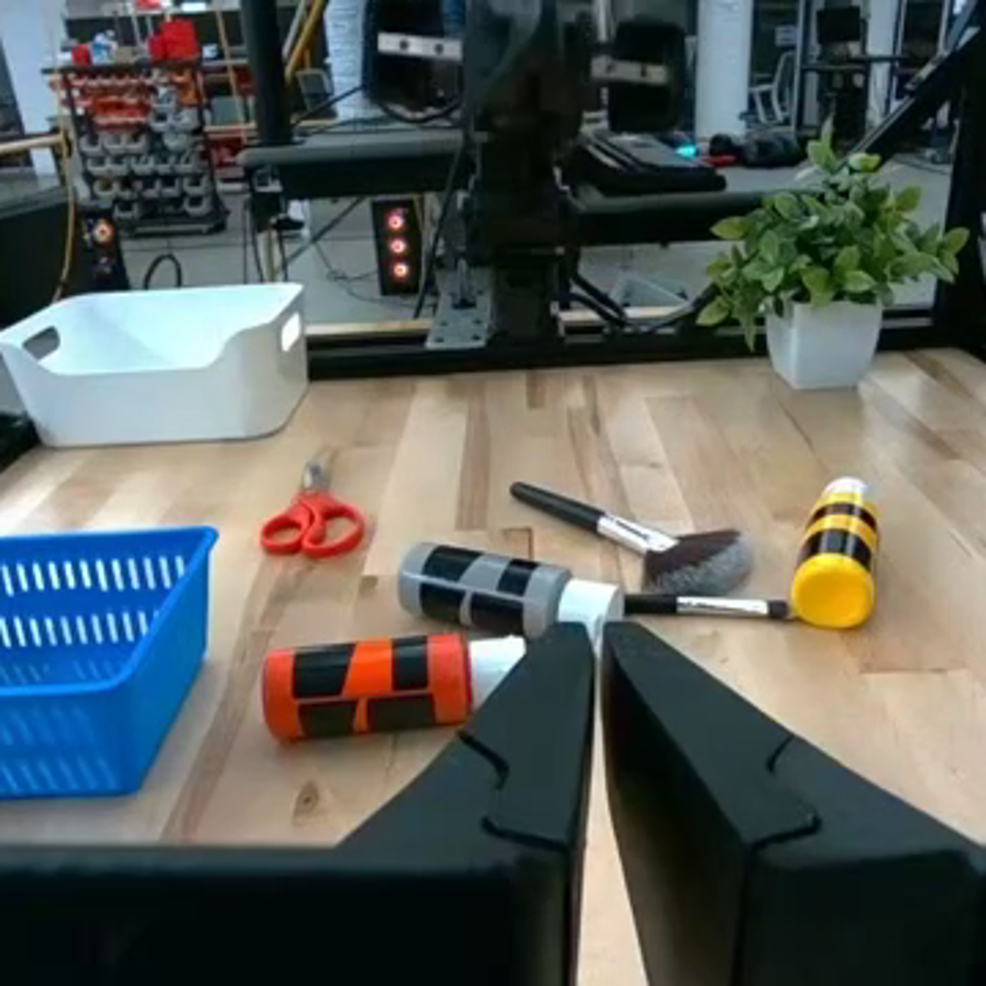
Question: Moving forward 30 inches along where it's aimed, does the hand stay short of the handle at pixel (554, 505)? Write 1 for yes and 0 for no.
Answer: 0

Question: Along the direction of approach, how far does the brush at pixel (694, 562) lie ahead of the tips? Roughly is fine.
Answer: 11 inches

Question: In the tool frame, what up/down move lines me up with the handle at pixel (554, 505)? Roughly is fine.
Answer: Down: 5 inches

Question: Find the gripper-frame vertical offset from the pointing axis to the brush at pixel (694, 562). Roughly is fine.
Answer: Down: 4 inches

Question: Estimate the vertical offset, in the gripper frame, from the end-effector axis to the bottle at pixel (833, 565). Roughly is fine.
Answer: Down: 4 inches

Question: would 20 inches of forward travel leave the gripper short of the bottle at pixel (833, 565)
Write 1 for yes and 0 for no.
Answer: 0

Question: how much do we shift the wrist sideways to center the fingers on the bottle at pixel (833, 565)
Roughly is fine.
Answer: Right: 5 inches

